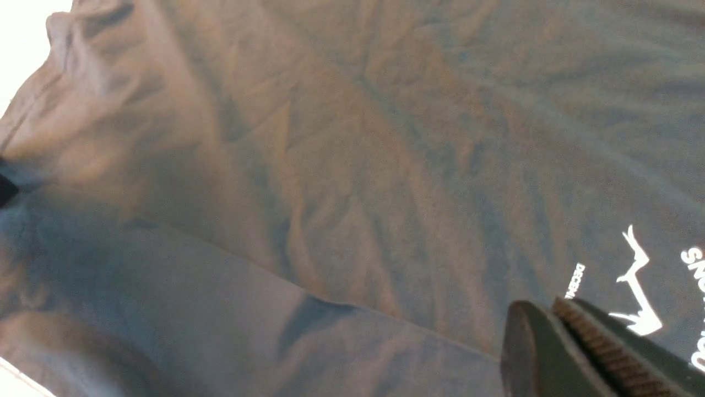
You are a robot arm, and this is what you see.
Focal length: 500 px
**Question:** How far away does the surface at 142,243 sit from the point where this was shot? [m] Tell me briefly.
**Answer:** Estimated at 0.326 meters.

**Question:** distance the surface at 471,280 and the surface at 92,314
[m] Tell me briefly.
**Answer:** The distance is about 0.237 meters.

**Question:** How far do you reckon the surface at 43,298 is from the surface at 491,181? [m] Tell me briefly.
**Answer:** 0.298 meters

